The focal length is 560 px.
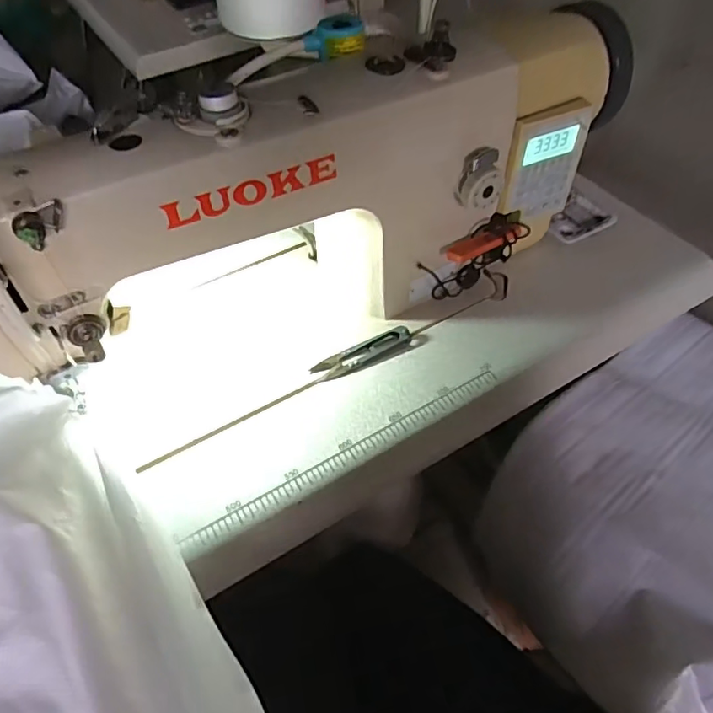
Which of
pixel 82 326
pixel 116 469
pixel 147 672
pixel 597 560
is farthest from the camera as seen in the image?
pixel 597 560

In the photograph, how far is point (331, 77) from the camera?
422mm

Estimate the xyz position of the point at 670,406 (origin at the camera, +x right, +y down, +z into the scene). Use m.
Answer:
(0.413, 0.066, 0.736)

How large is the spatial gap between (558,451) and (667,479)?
133 mm

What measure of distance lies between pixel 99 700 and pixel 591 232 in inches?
24.51

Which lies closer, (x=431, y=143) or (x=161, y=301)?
(x=431, y=143)

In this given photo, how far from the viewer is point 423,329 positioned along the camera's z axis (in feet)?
1.809

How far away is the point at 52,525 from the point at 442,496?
91.9cm

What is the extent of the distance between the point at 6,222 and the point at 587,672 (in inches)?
25.60

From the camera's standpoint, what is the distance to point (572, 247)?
1.987ft

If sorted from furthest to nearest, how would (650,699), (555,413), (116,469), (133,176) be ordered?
(555,413) → (650,699) → (116,469) → (133,176)

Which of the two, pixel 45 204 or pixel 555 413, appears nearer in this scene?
pixel 45 204

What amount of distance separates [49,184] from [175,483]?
0.231 m

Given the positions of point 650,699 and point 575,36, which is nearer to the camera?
point 575,36

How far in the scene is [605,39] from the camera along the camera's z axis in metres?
0.504

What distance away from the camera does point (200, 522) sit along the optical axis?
1.392 feet

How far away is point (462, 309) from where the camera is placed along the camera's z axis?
56.8 cm

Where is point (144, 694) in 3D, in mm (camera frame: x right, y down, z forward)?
(-113, 181, 298)

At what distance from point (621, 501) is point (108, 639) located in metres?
0.551

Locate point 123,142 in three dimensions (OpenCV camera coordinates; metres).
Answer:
(-0.151, -0.138, 0.362)

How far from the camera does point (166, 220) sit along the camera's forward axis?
1.209 feet

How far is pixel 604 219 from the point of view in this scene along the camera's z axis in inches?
26.17

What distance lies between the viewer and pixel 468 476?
1.135 meters
